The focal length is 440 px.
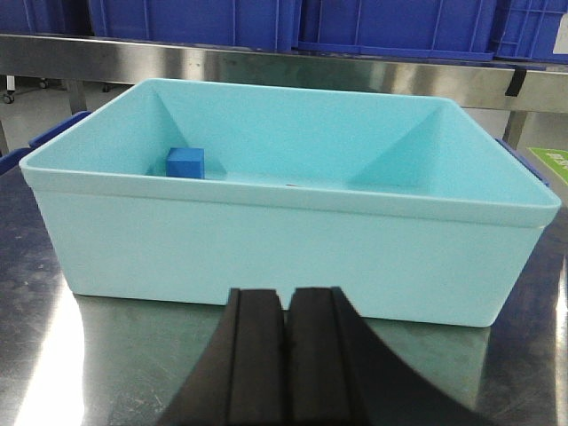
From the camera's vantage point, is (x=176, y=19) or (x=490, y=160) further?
(x=176, y=19)

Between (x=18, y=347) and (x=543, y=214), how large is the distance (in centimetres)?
32.1

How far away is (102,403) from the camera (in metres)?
0.236

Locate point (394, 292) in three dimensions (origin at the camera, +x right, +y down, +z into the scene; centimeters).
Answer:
(7.2, 6.2, 29.1)

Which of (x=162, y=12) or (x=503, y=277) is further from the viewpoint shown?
(x=162, y=12)

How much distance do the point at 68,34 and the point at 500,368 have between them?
764 mm

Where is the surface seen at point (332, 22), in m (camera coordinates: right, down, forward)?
(0.086, -0.322, 0.805)

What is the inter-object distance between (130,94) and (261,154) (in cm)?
14.9

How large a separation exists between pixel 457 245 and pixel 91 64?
1.918 feet

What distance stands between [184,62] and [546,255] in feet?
1.688

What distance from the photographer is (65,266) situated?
0.299 m

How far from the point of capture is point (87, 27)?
77.7 cm

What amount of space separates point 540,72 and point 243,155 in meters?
0.449

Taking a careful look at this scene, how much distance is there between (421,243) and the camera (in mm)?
270

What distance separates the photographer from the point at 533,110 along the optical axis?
0.663 meters

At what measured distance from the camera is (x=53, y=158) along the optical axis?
297 millimetres

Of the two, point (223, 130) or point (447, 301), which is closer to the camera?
point (447, 301)

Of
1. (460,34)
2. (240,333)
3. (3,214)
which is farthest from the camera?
(460,34)

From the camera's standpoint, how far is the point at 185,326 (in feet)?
0.941

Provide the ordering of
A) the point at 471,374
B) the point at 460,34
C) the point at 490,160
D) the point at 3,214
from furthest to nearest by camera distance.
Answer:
the point at 460,34 → the point at 3,214 → the point at 490,160 → the point at 471,374

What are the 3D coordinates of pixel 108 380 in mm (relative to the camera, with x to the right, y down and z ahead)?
(-100, 103, 249)

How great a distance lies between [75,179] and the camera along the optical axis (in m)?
0.260

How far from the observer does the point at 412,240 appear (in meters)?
0.269
